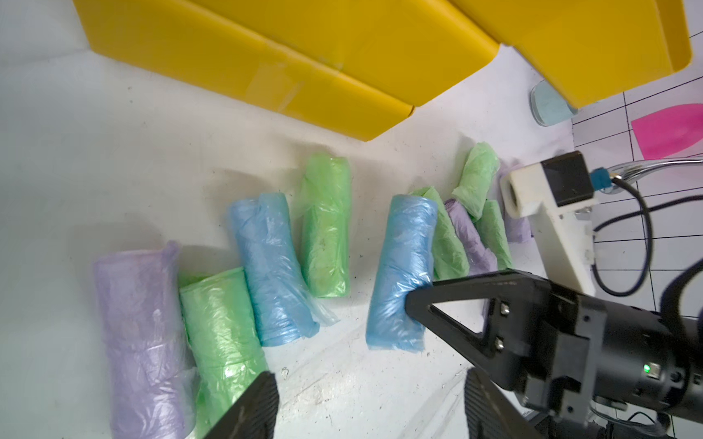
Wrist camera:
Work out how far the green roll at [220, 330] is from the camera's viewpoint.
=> 170 mm
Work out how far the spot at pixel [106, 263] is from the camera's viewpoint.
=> 152 mm
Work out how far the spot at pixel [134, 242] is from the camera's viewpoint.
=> 177 mm
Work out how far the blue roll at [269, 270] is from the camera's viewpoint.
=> 193 mm
